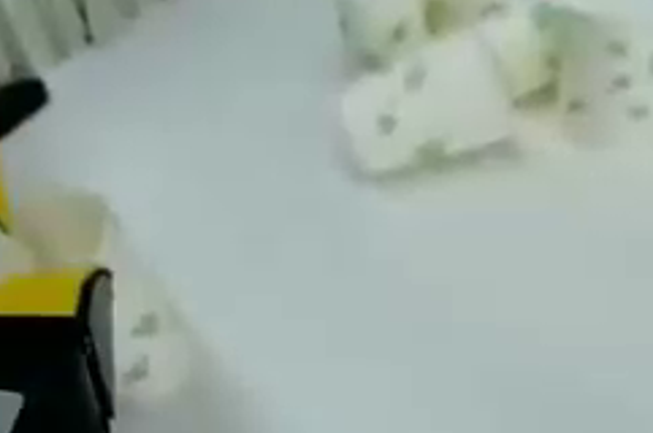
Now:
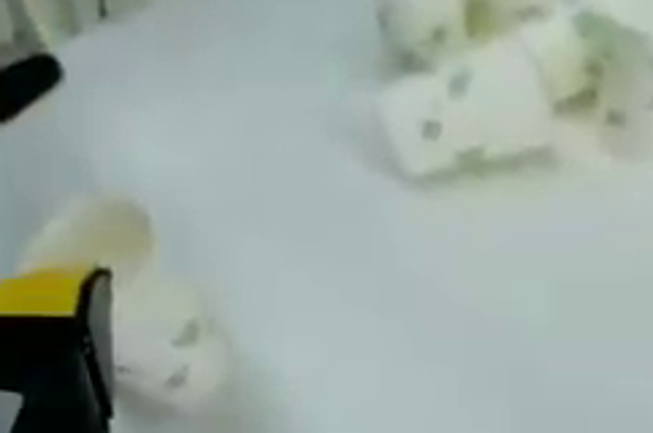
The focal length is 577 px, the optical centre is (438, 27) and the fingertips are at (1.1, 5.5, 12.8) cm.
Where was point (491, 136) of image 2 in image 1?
[450, 130]
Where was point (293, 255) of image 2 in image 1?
[259, 255]
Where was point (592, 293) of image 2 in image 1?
[553, 282]
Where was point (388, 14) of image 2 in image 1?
[349, 18]
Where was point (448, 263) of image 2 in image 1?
[408, 257]
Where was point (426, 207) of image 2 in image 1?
[391, 204]
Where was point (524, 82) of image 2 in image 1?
[480, 74]
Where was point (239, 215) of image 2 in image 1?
[208, 218]
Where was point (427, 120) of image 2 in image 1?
[382, 116]
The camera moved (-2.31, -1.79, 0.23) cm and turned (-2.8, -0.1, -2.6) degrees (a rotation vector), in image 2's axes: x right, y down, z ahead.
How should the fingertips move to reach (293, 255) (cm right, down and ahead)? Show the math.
Match in image 1: (259, 255)
Lens distortion: too large to triangulate
Estimated depth ~ 28.1 cm
Right of the camera ~ -7.7 cm
Down from the camera ~ 12.1 cm
From the fingertips = (right, down, depth) - fingertips = (-7.7, 12.1, 28.1) - (1.1, 5.5, 12.8) = (-8.8, 6.6, 15.3) cm
Is that point where the fingertips would close? no
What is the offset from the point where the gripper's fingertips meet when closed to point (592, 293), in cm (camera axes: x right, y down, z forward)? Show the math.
Match in image 1: (553, 282)
Lens distortion: too large to triangulate
Estimated depth ~ 23.6 cm
Right of the camera ~ 7.0 cm
Down from the camera ~ 12.1 cm
From the fingertips = (right, down, depth) - fingertips = (7.0, 12.1, 23.6) - (1.1, 5.5, 12.8) = (5.9, 6.6, 10.8) cm
Is that point where the fingertips would close? no
